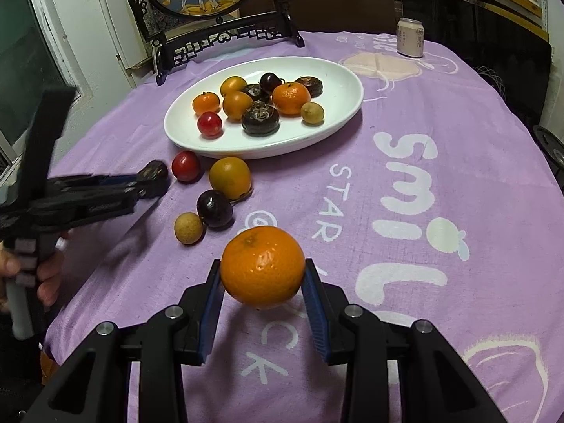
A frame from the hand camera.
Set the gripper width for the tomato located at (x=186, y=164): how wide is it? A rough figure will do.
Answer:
About 3 cm
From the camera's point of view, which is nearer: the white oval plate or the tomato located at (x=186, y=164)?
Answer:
The tomato
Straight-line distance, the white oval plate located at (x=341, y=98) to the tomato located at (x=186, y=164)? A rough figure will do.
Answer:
About 20 cm
